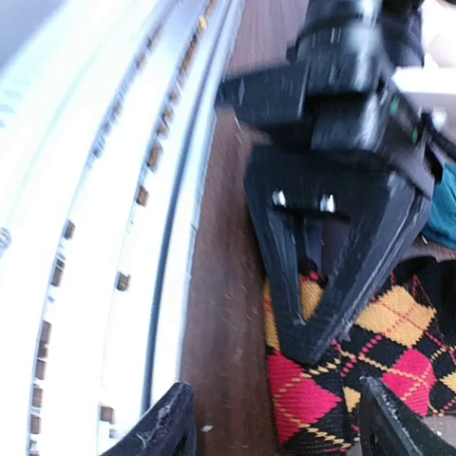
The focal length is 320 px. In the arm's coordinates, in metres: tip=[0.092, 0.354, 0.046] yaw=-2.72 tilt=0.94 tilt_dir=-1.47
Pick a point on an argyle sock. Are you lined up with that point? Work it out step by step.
Argyle sock: at (451, 360)
Where the gripper would land if lowered straight down: (241, 394)
Gap right in the image ≈ 0.126 m
Gap up in the image ≈ 0.007 m
Image right, in the arm's axes = (cos(yaw), sin(yaw)) = (cos(-2.72), sin(-2.72)) = (-0.912, -0.409)
Image up, in the arm's axes = (-sin(yaw), cos(yaw)) = (0.409, -0.912)
Move = gap right × image right + gap up × image up = 0.126 × (-0.912, -0.409) + 0.007 × (0.409, -0.912) = (-0.112, -0.058) m
Target = tip + move = (0.092, 0.354) + (-0.112, -0.058) = (-0.020, 0.296) m
Length of the move = √((-0.112)² + (-0.058)²) = 0.126 m
Lined up (within 0.02 m)? 0.126 ≥ 0.02, so no
